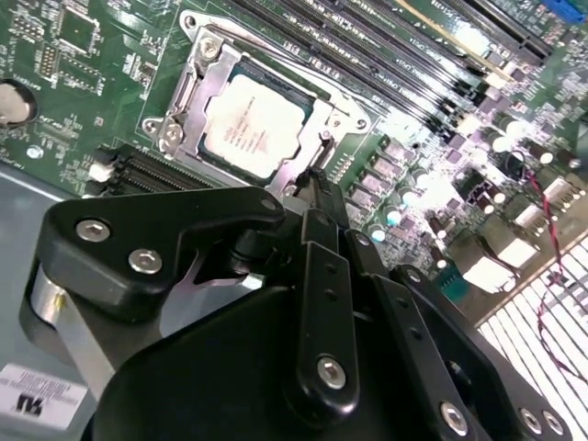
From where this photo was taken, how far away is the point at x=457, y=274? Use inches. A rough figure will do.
9in
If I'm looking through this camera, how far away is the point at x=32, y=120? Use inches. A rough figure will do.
8in
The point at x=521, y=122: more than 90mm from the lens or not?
Yes
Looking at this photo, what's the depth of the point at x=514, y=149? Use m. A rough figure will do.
0.19m
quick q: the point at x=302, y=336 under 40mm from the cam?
No
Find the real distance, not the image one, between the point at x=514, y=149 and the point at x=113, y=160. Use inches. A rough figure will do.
8in
